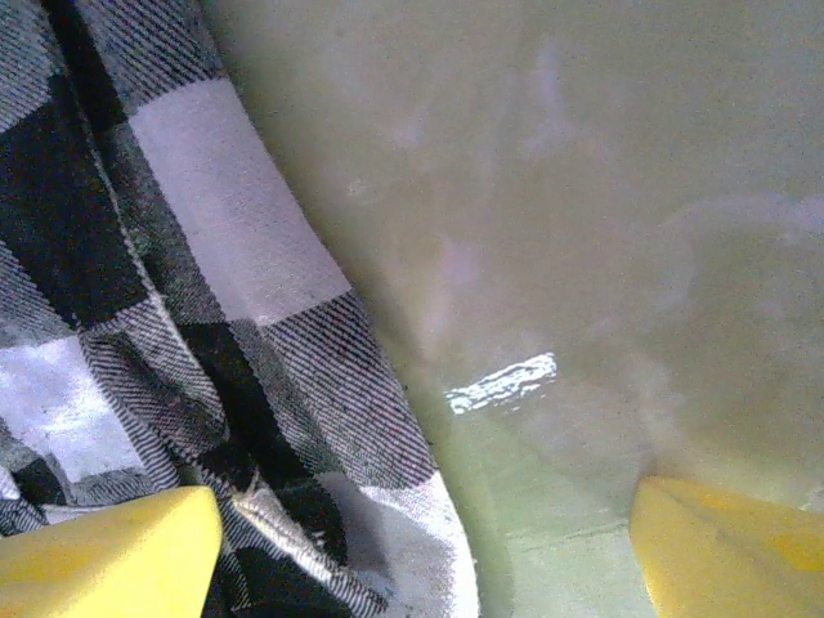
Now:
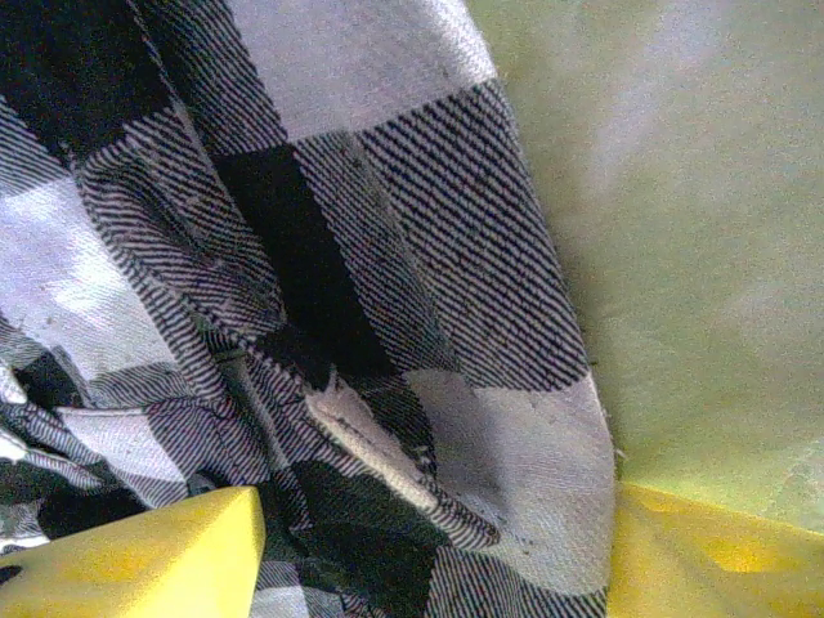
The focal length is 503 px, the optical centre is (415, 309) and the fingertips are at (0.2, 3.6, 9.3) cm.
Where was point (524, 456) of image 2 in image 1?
[398, 537]
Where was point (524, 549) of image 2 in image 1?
[407, 613]
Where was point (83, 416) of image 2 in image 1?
[64, 512]
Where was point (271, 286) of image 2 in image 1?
[216, 411]
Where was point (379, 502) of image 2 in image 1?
[299, 581]
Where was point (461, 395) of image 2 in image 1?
[350, 492]
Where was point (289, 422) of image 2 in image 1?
[229, 516]
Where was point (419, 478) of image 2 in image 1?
[316, 556]
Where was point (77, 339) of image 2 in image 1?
[67, 449]
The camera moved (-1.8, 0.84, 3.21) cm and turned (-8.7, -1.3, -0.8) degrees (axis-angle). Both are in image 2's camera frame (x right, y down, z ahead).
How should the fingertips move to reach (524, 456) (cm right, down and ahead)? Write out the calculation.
Same point in image 1: (398, 537)
Lens distortion: small
Corrected for the turn = (398, 537) rotated by (8.7, 1.3, 0.8) degrees = (408, 450)
Disparity in x = 408 - 524 = -116 px
Pixels from centre = 408 - 415 = -7 px
Depth = (focal length * move right - pixels from centre * move ahead) / disparity = (503 * (-1.8) - (-7) * 3.21) / (-116) = (-905.4 - (-22.47)) / (-116) = -882.93 / (-116) = 7.6 cm
Right of the camera = (x - centre x) * depth / focal length = (524 - 415) * 7.6 / 503 = 1.6 cm
Down from the camera = (y - centre y) * depth / focal length = (456 - 309) * 7.6 / 503 = 2.2 cm
Offset = (right, down, depth) - fingertips = (1.6, 2.2, 7.6) - (0.2, 3.6, 9.3) = (1.4, -1.4, -1.7) cm
Between the fingers? no
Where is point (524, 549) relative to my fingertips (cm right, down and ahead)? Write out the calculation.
Same point in image 1: (407, 613)
Lens distortion: small
Corrected for the turn = (407, 613) rotated by (8.7, 1.3, 0.8) degrees = (415, 517)
Disparity in x = 415 - 524 = -109 px
Pixels from centre = 415 - 415 = 0 px
Depth = (focal length * move right - pixels from centre * move ahead) / disparity = (503 * (-1.8) - 0 * 3.21) / (-109) = (-905.4 - 0) / (-109) = -905.4 / (-109) = 8.3 cm
Right of the camera = (x - centre x) * depth / focal length = (524 - 415) * 8.3 / 503 = 1.8 cm
Down from the camera = (y - centre y) * depth / focal length = (549 - 309) * 8.3 / 503 = 4.0 cm
Offset = (right, down, depth) - fingertips = (1.8, 4.0, 8.3) - (0.2, 3.6, 9.3) = (1.6, 0.4, -1.0) cm
Between the fingers? yes
